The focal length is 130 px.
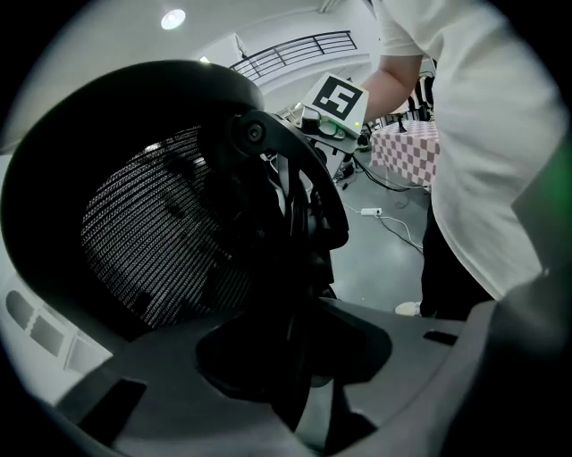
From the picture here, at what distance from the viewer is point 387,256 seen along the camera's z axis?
87.5 centimetres

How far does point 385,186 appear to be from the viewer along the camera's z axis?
1283 mm

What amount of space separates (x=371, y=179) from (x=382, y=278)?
1.258m

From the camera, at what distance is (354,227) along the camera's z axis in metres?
1.233

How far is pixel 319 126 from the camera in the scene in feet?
0.581

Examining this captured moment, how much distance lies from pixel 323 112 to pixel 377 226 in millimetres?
1213

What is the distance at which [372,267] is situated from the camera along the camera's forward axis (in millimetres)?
891

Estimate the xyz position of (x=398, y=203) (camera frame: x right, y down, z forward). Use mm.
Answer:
(1097, -258, 1118)

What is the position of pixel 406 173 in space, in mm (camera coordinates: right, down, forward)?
(1055, -496, 928)

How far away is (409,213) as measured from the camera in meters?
0.969

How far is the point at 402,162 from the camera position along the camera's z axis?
0.892 metres

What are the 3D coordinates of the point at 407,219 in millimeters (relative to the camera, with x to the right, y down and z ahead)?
(1048, -85, 952)

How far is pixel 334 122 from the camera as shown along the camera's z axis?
6.66 inches

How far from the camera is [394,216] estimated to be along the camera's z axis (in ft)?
3.450
